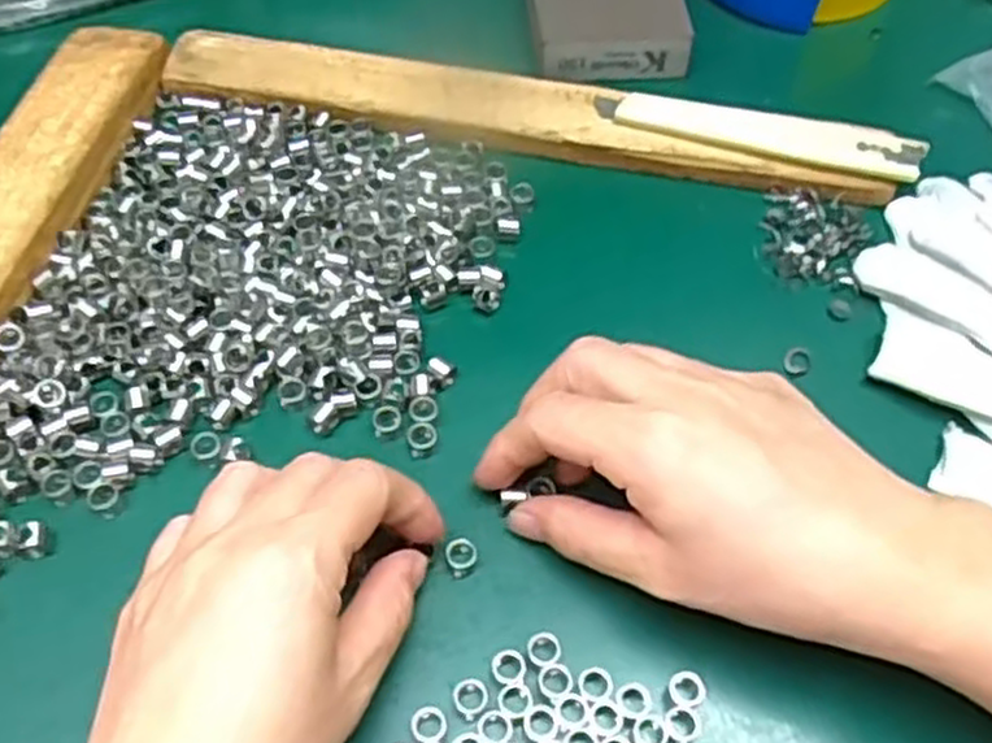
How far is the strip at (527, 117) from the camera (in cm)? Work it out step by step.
Opposite edges: (164, 61), (889, 182)
Real size ~ 32.0 cm
Size in pixels = sqrt((889 - 164)**2 + (182 - 61)**2) = 735 px
Focal length ~ 960 px
Distance = focal length * real size / size in pixels = 960 * 32.0 / 735 = 41.8 cm
